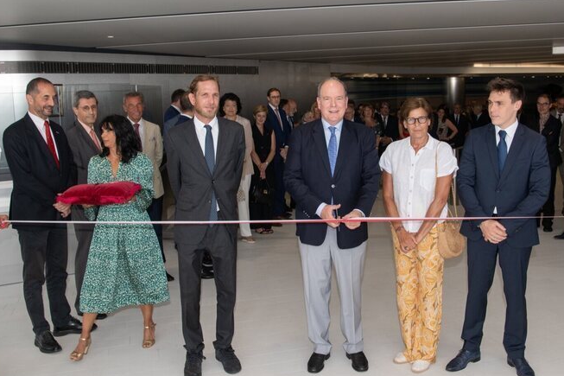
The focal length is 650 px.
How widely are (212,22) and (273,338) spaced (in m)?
3.36

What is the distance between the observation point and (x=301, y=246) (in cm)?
451

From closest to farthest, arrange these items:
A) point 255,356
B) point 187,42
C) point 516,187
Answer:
point 516,187, point 255,356, point 187,42

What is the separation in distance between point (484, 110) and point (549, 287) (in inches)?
426

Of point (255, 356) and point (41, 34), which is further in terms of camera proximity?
point (41, 34)

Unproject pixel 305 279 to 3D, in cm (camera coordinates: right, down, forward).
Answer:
(16, 64, 452)

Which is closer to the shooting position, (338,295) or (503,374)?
(503,374)

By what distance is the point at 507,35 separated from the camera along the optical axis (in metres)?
9.21

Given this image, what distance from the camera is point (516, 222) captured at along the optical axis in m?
4.06

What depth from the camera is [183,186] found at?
4451 mm

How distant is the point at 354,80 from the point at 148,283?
1499 centimetres

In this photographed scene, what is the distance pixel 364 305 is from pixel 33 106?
3258mm

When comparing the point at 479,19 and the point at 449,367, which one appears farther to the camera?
the point at 479,19

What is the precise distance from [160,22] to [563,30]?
18.8 ft

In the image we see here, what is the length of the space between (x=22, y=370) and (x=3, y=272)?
2725 millimetres

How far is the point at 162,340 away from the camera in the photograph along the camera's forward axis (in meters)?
5.28

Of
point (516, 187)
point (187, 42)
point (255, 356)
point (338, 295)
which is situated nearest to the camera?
point (516, 187)

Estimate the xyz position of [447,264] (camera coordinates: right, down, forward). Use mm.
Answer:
(1863, 853, 7211)

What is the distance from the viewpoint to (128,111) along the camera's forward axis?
6846 millimetres

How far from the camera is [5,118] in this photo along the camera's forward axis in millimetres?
7529

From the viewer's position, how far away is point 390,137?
44.7 ft

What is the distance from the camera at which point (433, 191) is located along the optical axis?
167 inches

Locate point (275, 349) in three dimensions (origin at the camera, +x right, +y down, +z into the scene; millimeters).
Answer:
(-49, 1225, 4966)
